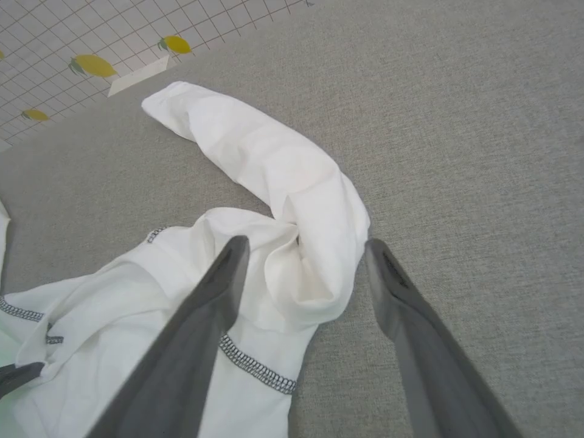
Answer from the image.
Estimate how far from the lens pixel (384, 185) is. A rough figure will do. Approximately 191 millimetres
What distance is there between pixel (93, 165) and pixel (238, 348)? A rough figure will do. Approximately 266 millimetres
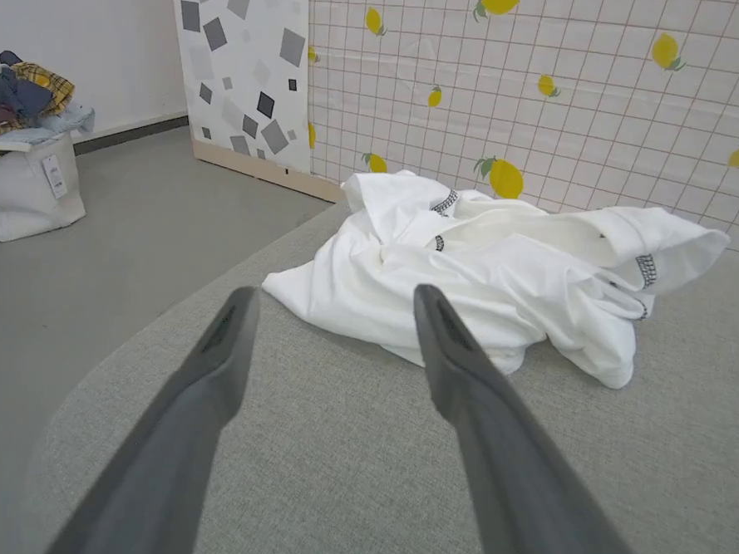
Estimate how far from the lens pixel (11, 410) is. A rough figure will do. Approximately 637 millimetres
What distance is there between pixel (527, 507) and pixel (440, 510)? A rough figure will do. Approximately 164 millimetres
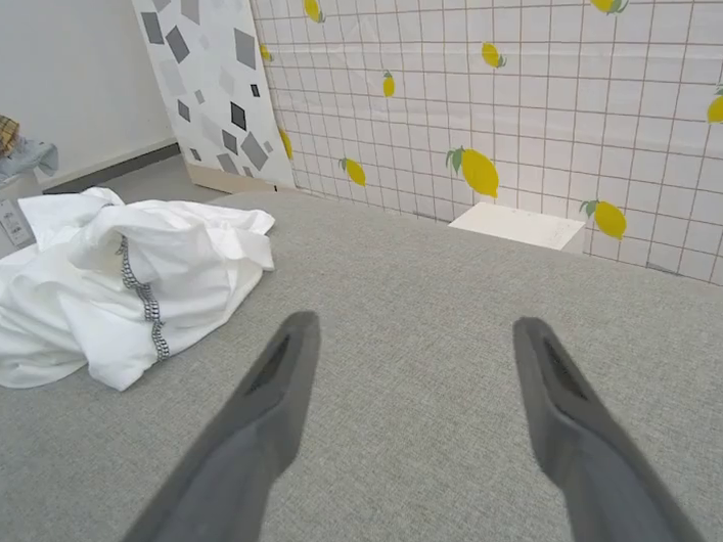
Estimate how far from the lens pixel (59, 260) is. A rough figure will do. Approximately 304 millimetres
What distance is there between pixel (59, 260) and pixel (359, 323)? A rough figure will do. Approximately 181 millimetres
